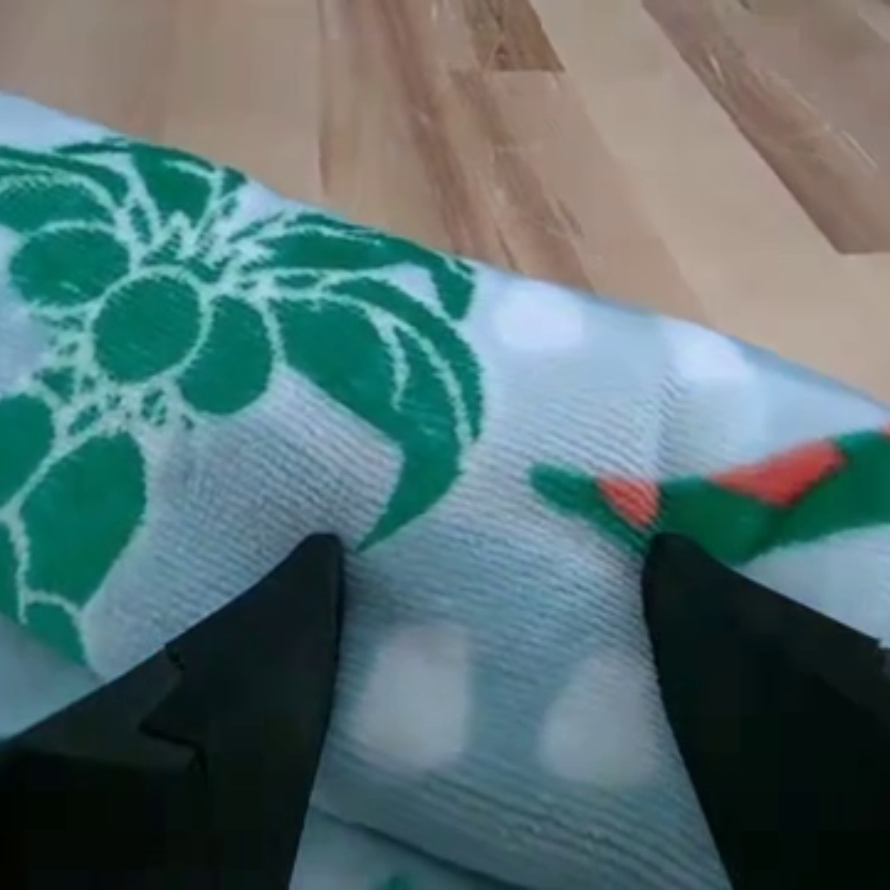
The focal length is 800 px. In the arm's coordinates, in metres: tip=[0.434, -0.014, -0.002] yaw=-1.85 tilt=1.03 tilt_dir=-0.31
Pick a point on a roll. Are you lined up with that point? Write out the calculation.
Roll: at (473, 535)
Where the gripper would land if lowered straight down: (503, 591)
Gap right in the image: about -0.004 m
Gap up in the image: about 0.007 m
Image right, in the arm's axes = (cos(yaw), sin(yaw)) = (cos(-1.85), sin(-1.85)) = (-0.276, -0.961)
Image up, in the arm's axes = (-sin(yaw), cos(yaw)) = (0.961, -0.276)
Move = gap right * image right + gap up * image up = -0.004 * (-0.276, -0.961) + 0.007 * (0.961, -0.276) = (0.008, 0.002) m
New position = tip + move = (0.434, -0.014) + (0.008, 0.002) = (0.442, -0.012) m
Length of the move = sqrt(0.008^2 + 0.002^2) = 0.008 m
Lined up (within 0.02 m)? 0.008 < 0.02, so yes
